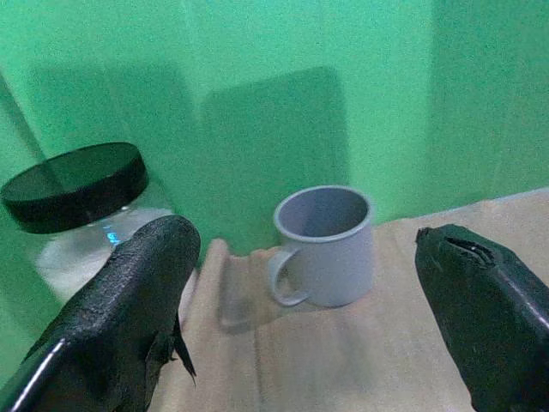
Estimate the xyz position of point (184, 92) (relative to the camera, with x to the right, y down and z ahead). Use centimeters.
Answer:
(-7.9, -9.6, 29.7)

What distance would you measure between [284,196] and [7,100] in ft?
0.825

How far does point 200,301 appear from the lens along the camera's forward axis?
0.309 metres

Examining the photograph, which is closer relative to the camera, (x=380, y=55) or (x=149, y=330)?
(x=149, y=330)

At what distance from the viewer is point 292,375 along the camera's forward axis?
26.4 centimetres

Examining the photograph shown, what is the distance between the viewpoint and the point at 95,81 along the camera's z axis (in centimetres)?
28.6

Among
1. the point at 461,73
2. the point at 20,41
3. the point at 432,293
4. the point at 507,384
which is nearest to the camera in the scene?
the point at 507,384

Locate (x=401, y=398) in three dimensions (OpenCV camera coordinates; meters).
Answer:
(0.084, 0.131, 0.237)

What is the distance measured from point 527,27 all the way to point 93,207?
377mm

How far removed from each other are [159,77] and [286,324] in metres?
0.234

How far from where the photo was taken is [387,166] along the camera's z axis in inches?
14.02

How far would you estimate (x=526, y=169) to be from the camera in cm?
37.8

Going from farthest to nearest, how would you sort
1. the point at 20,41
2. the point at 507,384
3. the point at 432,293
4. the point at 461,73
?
1. the point at 461,73
2. the point at 20,41
3. the point at 432,293
4. the point at 507,384

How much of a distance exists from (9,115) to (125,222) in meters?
0.146

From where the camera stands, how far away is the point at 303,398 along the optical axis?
0.248 meters

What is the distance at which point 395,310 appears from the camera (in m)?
0.296

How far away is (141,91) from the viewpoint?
0.293 metres

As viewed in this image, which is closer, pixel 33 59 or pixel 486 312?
pixel 486 312

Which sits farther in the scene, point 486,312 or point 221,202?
point 221,202

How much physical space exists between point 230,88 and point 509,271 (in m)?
0.271

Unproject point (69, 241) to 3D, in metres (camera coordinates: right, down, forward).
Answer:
(-0.141, 0.024, 0.235)

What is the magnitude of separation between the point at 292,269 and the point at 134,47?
0.224m

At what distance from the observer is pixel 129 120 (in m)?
0.305
